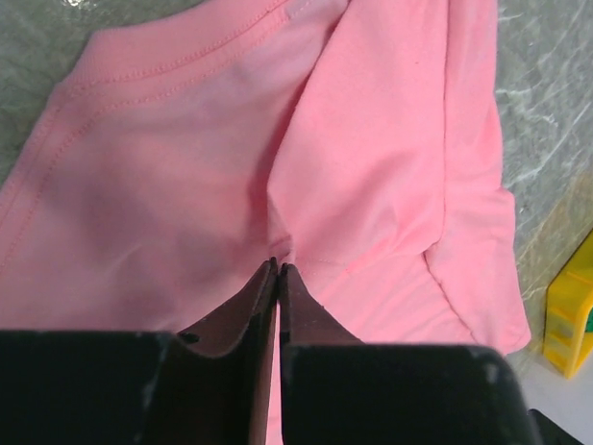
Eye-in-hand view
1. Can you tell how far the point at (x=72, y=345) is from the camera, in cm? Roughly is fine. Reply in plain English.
The point at (x=72, y=345) has a depth from the camera of 3 centimeters.
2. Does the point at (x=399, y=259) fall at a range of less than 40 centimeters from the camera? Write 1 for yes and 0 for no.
1
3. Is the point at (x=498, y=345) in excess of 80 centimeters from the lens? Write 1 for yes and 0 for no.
0
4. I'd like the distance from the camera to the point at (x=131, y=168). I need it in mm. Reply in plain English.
The point at (x=131, y=168) lies at roughly 136 millimeters from the camera.
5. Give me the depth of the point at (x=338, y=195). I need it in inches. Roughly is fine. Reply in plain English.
The point at (x=338, y=195) sits 8 inches from the camera.
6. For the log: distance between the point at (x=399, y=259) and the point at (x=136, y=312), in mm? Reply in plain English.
The actual distance between the point at (x=399, y=259) and the point at (x=136, y=312) is close to 186 millimeters.
